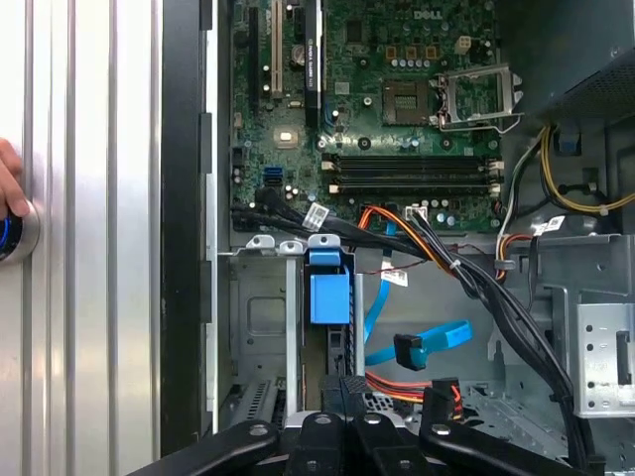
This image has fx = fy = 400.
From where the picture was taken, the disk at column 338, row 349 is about 21.5 cm away.
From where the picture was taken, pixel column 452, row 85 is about 35.2 cm away.
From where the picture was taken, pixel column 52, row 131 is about 37.2 cm away.
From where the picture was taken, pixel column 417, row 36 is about 36.1 cm away.
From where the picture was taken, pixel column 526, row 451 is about 10.0 cm away.
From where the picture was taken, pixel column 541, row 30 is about 30.4 cm away.
